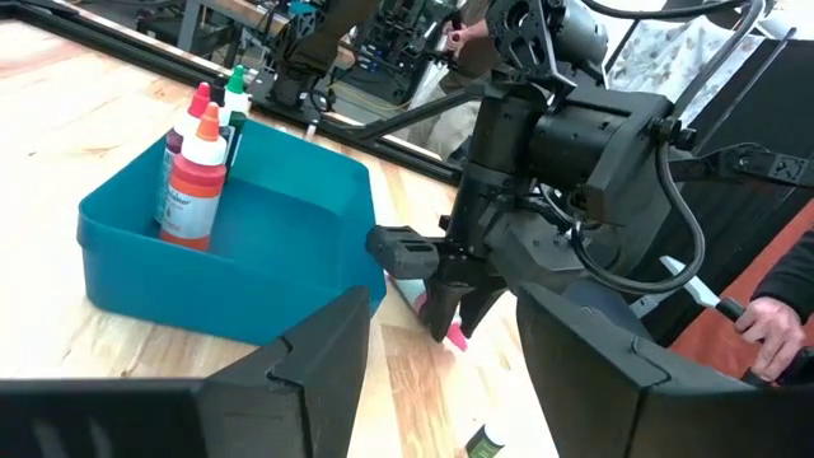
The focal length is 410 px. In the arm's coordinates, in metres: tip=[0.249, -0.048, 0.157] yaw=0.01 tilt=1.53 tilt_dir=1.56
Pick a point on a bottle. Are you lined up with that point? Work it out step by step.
Bottle: at (199, 171)
Going straight down, the gripper lands: below the image
Offset right in the image: about -0.139 m
Offset up in the image: about 0.185 m
Image right, in the arm's axes = (cos(yaw), sin(yaw)) = (cos(0.01), sin(0.01)) = (1.000, 0.010)
Image up, in the arm's axes = (-sin(yaw), cos(yaw)) = (-0.010, 1.000)
Move = offset right * image right + offset up * image up = -0.139 * (1.000, 0.010) + 0.185 * (-0.010, 1.000) = (-0.141, 0.184) m
Goal = tip + move = (0.249, -0.048) + (-0.141, 0.184) = (0.108, 0.136) m
Distance to move = sqrt((-0.141)^2 + 0.184^2) = 0.232 m
Lined up (within 0.02 m)? 0.232 >= 0.02, so no
